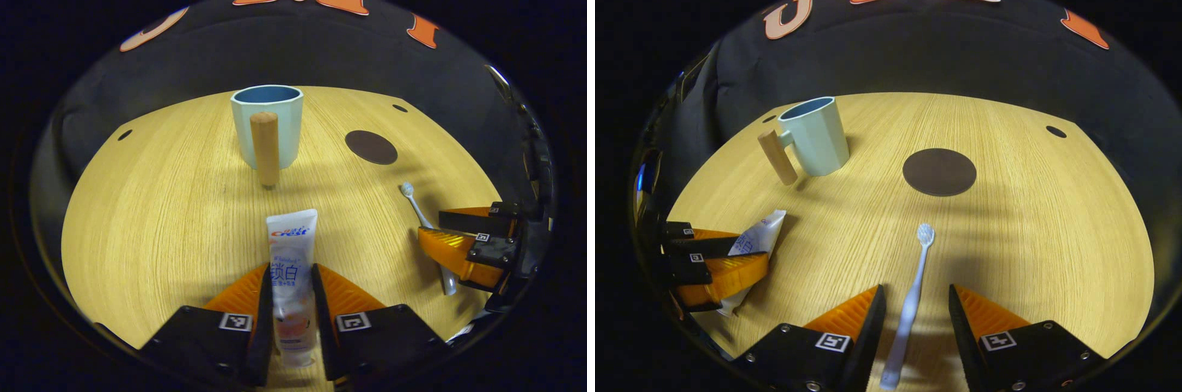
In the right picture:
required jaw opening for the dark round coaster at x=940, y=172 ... 93 mm
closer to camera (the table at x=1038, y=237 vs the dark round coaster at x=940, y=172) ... the table
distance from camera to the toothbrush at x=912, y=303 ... 132 mm
